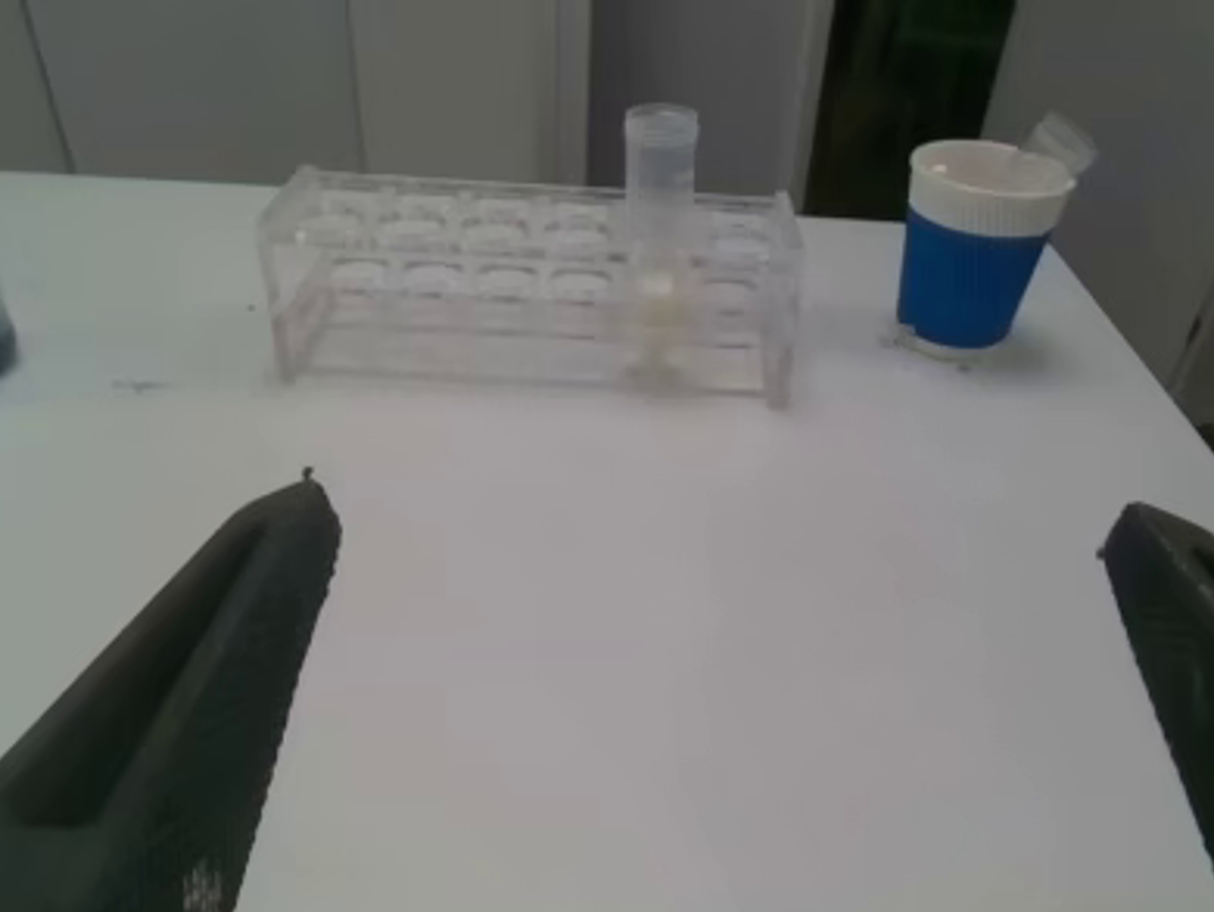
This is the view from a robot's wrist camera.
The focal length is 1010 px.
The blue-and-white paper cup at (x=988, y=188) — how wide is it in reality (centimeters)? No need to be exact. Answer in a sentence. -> Measured across, the blue-and-white paper cup at (x=988, y=188) comes to 6 centimeters.
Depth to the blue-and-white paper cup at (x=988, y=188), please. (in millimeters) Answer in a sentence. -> Relative to the camera, the blue-and-white paper cup at (x=988, y=188) sits at a depth of 500 millimeters.
